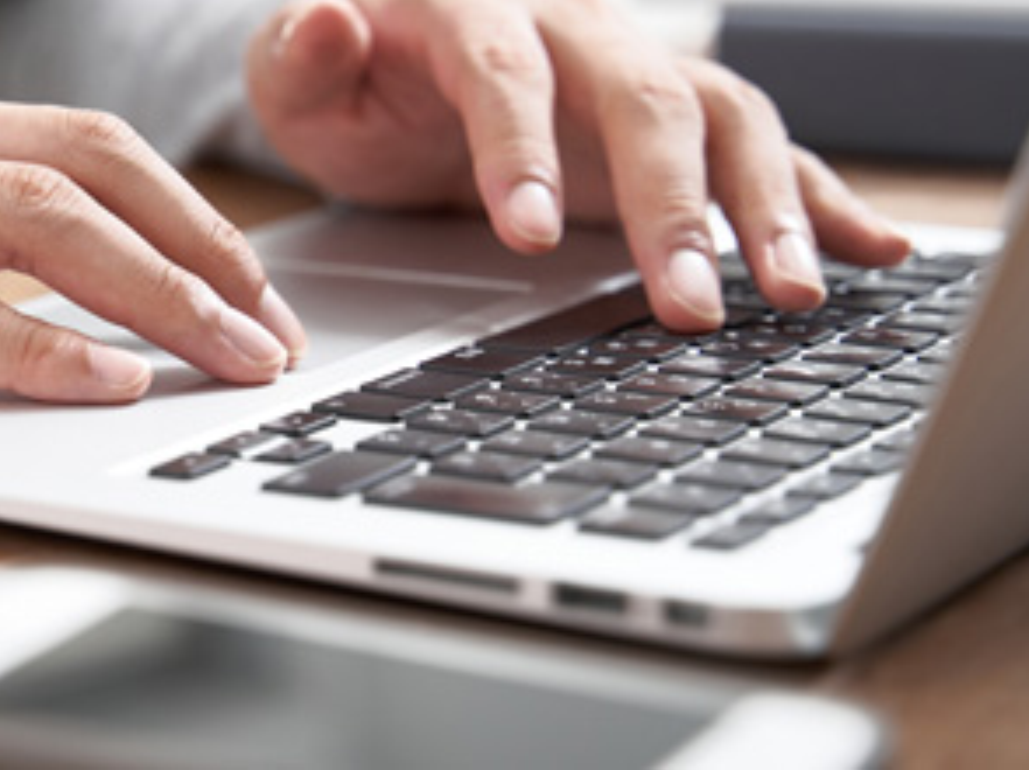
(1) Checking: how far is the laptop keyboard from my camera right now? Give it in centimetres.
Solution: The depth is 63.4 centimeters.
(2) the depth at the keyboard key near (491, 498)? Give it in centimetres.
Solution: It's about 57.4 centimeters away.
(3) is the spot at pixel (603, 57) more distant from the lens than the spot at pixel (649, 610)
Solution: Yes.
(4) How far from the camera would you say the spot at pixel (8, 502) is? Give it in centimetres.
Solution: The camera is 59.9 centimeters from the spot at pixel (8, 502).
